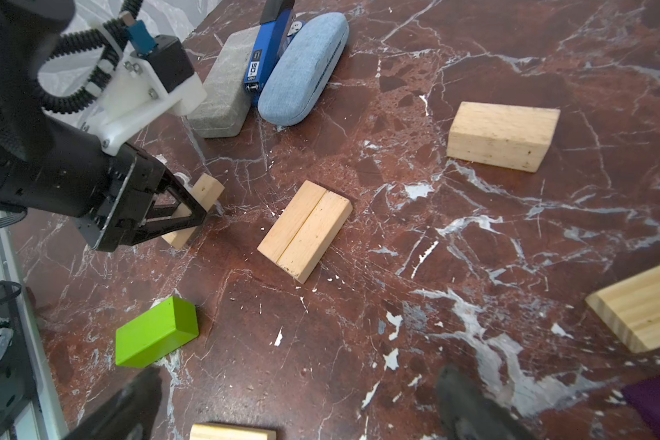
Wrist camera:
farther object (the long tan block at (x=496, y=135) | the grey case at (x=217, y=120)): grey case
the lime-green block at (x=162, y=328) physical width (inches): 1.5
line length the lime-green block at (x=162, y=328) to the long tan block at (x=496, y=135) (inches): 11.3
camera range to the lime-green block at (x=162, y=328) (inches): 8.9
